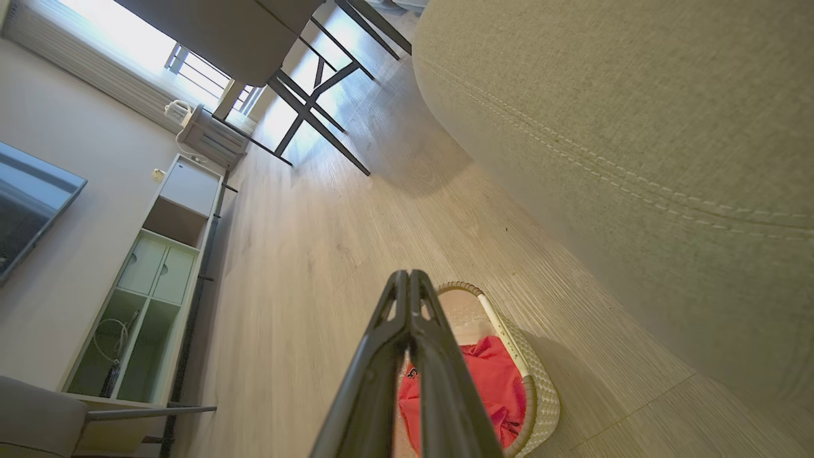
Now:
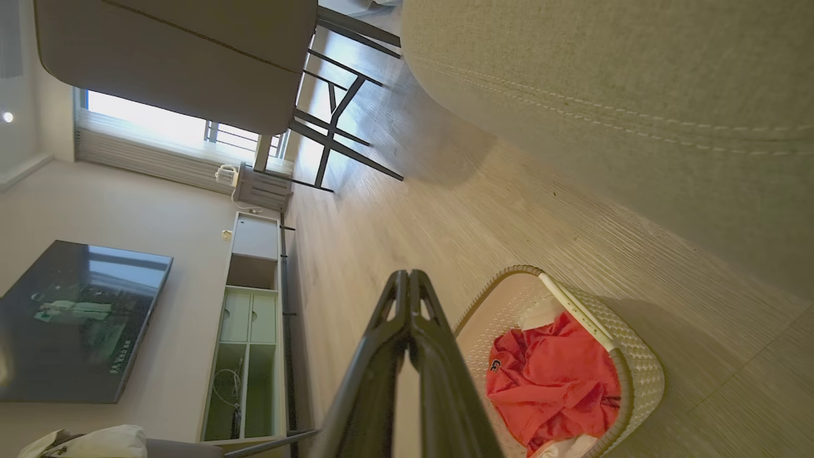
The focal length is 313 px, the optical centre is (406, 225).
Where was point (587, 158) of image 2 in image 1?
[558, 195]
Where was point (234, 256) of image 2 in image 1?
[160, 199]
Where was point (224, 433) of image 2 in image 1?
[93, 388]
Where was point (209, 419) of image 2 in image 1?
[79, 369]
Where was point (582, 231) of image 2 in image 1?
[521, 268]
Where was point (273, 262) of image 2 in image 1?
[203, 219]
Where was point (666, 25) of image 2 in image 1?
[661, 97]
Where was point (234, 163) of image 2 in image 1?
[191, 103]
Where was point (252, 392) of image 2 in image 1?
[138, 351]
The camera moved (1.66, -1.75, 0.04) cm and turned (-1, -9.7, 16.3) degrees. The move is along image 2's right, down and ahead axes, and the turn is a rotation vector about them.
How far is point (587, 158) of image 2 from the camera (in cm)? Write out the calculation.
Same point in image 1: (558, 195)
Lens distortion: small
Corrected for the turn = (558, 195) rotated by (1, 9.7, -16.3) degrees = (612, 132)
Parallax in y = 132 - 158 = -26 px
Pixels from centre = 132 - 225 = -93 px
Depth = (focal length × move down - pixels from centre × move ahead) / parallax = (313 × (-1.75) - (-93) × 0.04) / (-26) = (-547.75 - (-3.72)) / (-26) = -544.03 / (-26) = 20.9 cm
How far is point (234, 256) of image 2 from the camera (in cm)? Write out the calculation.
Same point in image 1: (160, 199)
Lens distortion: small
Corrected for the turn = (160, 199) rotated by (1, 9.7, -16.3) degrees = (237, 252)
Parallax in y = 252 - 256 = -4 px, too small to triangulate
Estimated depth ≈ 225.6 cm
